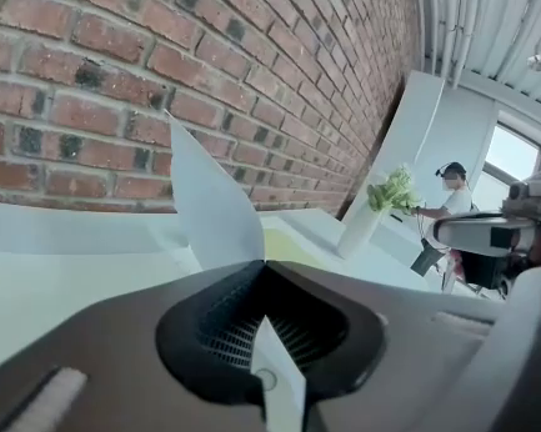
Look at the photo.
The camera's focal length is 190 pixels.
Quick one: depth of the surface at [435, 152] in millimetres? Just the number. 1606
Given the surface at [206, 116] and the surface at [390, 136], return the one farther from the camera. surface at [390, 136]
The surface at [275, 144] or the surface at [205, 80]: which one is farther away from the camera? surface at [275, 144]
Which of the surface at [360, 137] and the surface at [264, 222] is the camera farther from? surface at [360, 137]
